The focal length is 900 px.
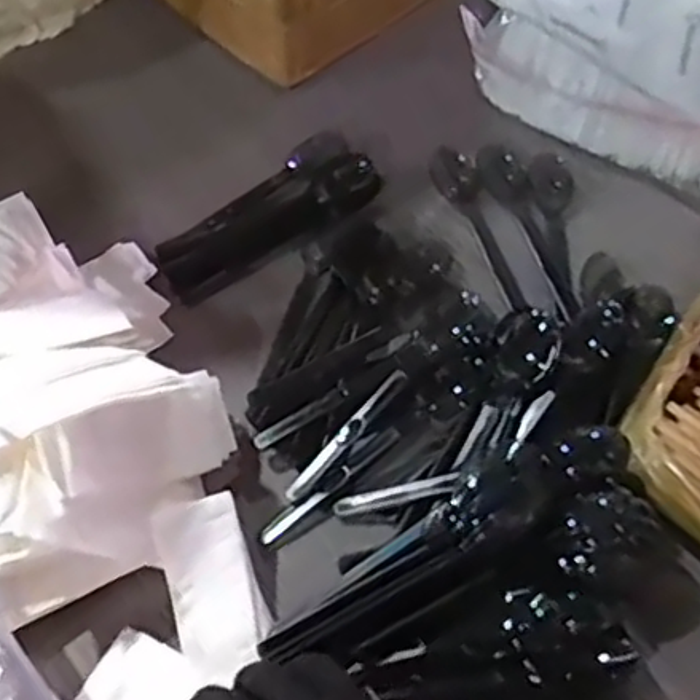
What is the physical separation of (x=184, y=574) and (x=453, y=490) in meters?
0.156

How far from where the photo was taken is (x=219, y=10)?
69.4cm

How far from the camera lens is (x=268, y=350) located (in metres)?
0.588

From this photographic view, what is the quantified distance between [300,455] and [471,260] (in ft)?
0.600

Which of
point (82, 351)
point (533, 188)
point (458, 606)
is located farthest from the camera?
point (533, 188)

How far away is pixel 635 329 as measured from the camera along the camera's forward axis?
573 mm

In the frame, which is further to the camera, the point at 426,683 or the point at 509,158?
the point at 509,158

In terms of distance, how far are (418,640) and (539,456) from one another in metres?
0.119

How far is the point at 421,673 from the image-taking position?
0.475 m

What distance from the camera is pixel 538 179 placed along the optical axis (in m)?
0.654

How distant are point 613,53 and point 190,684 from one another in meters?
0.454

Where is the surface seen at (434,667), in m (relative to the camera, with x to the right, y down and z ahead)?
(0.042, 0.158, 0.474)

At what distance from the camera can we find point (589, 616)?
49.6cm

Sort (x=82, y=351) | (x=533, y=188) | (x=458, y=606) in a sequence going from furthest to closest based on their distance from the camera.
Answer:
(x=533, y=188), (x=82, y=351), (x=458, y=606)

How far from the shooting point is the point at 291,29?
2.182 feet

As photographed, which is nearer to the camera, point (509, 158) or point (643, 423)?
point (643, 423)

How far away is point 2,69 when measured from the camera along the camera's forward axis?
0.722 meters

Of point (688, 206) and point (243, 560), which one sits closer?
point (243, 560)

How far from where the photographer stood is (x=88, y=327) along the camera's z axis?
536mm

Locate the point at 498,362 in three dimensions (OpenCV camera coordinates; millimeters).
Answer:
(89, 6, 548)

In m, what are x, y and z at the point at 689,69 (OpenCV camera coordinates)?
(0.207, -0.172, 0.541)

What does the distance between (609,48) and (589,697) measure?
38.5cm

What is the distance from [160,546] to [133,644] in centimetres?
5.3
